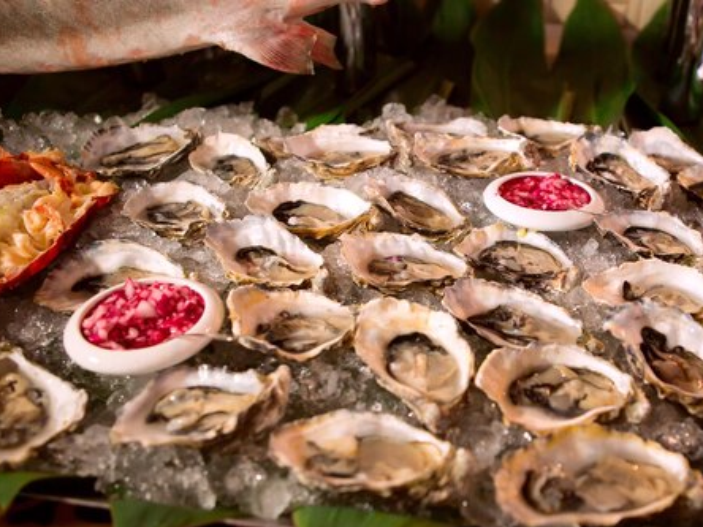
A straight line from the raw oyster seen at (x=589, y=478) to the bowl of red sauce seen at (x=143, y=325) would be 0.268 meters long.
The raw oyster seen at (x=589, y=478) has a depth from the camera of 0.497 meters.
The distance between the lens and the white ceramic bowl seen at (x=148, y=353) is 0.524 meters.
Looking through the camera, the bowl of red sauce seen at (x=143, y=325) is about 0.550 meters away.
The range from the camera to the point at (x=509, y=521) is 0.470 meters.
The direct distance between the white ceramic bowl seen at (x=148, y=353) and the point at (x=509, y=521) works out to 0.218 meters.
The distance between the lens and the point at (x=62, y=223) is 0.634 meters.
The distance of the point at (x=111, y=309) from the point at (x=62, y=223) is about 0.116 meters.
